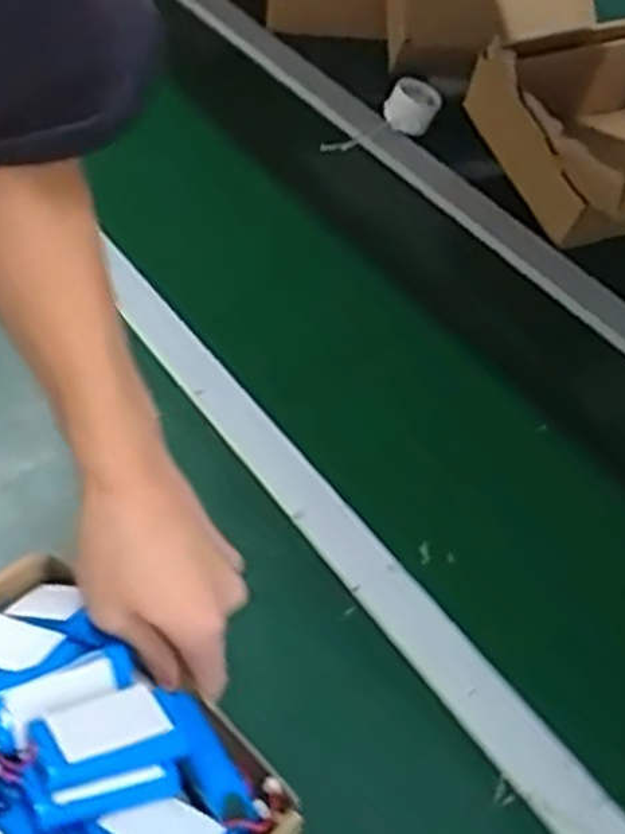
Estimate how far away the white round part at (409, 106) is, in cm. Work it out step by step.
Opposite edges: (426, 82), (395, 131)
True span ≈ 6.1 cm
Span in pixels = √((426 − 395)² + (131 − 82)²) = 58 px
Focal length ≈ 1010 px
Distance = focal length × true span ÷ span in pixels = 1010 × 6.1 ÷ 58 = 106.2 cm
